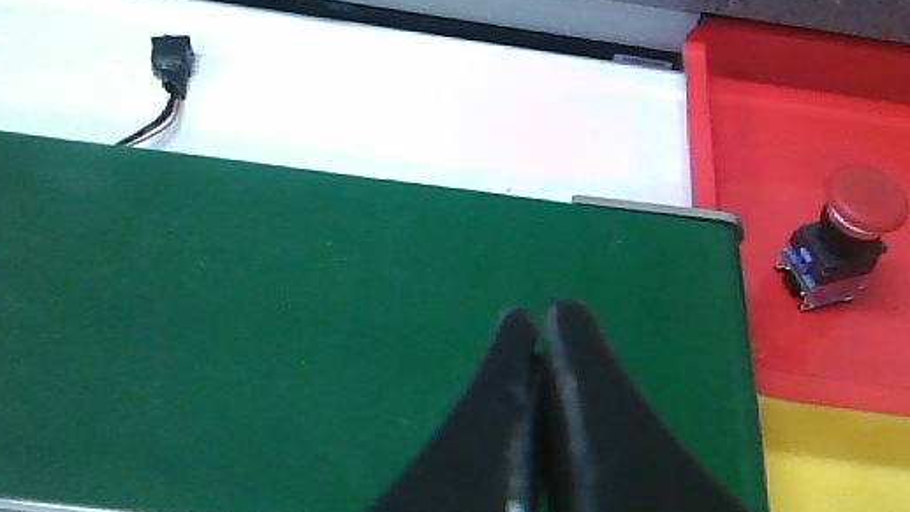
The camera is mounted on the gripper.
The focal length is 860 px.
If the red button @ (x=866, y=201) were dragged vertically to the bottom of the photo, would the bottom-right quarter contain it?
yes
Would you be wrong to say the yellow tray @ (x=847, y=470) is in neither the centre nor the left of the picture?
no
